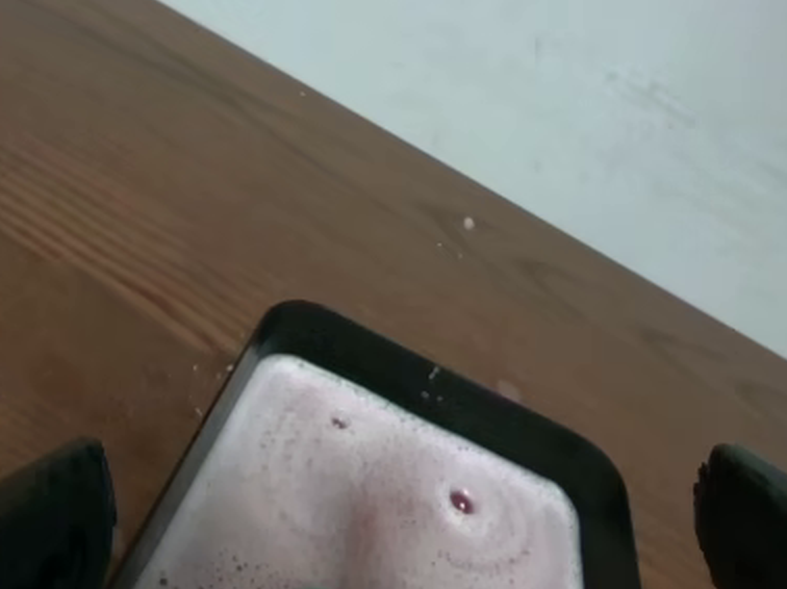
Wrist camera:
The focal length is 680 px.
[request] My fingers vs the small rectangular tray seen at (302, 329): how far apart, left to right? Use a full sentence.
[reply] The lateral shift required before the jaws line up with the small rectangular tray seen at (302, 329) is 0.048 m to the left.
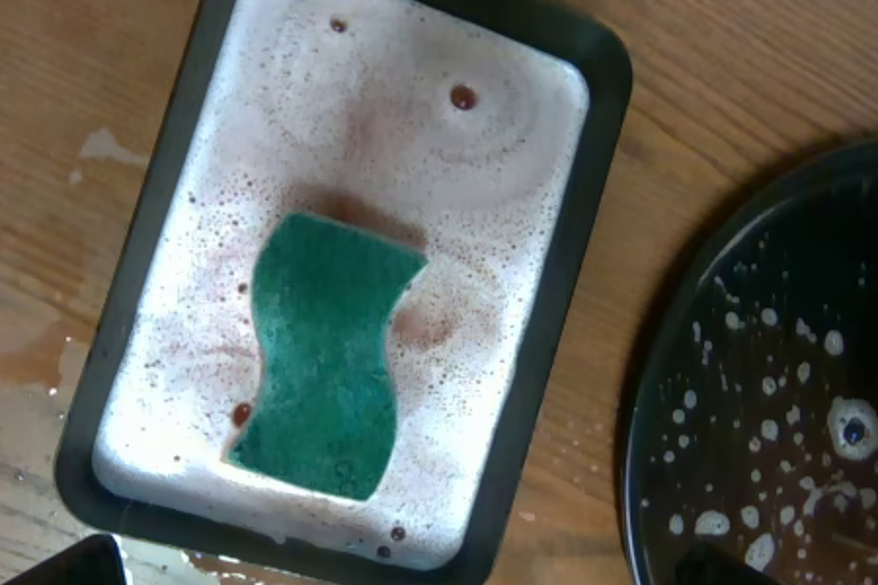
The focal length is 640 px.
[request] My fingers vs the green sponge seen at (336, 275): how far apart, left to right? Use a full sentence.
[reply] The lateral shift required before the jaws line up with the green sponge seen at (336, 275) is 0.027 m to the left.
